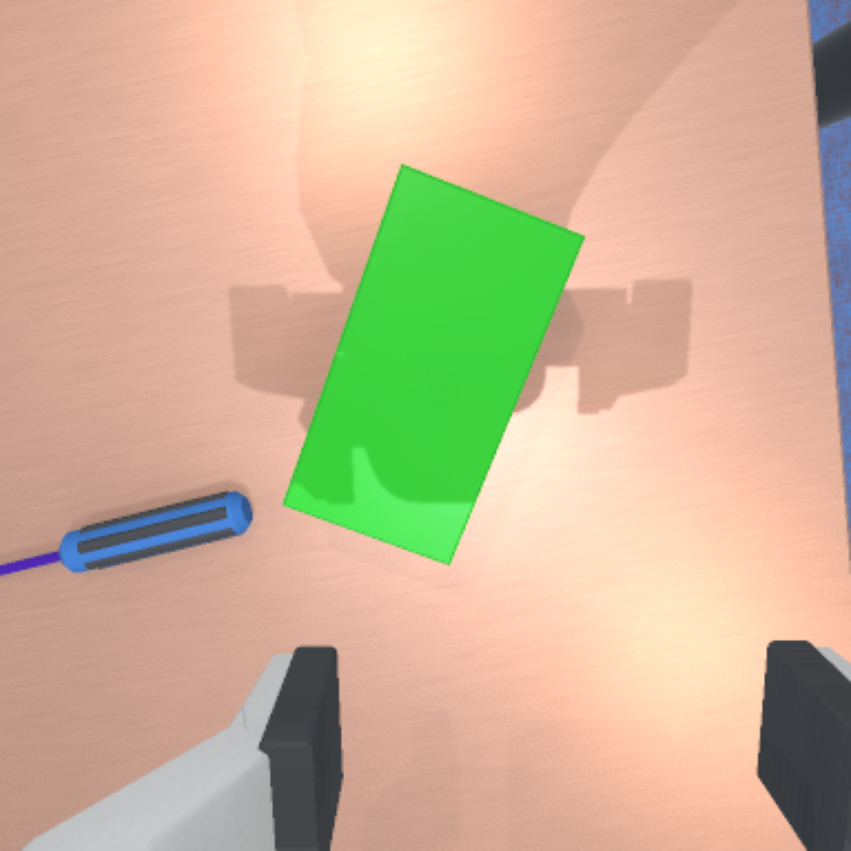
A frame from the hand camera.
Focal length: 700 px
Measured sideways from the fingers, the position of the screwdriver @ 138,537 is 12.9 centimeters to the left.
Relative to the jaws, the side-to-side position of the block @ 431,364 is 2.0 centimeters to the left.
The TCP must translate sideways to align with the spot at pixel 572,116, by 2.9 centimeters to the right.
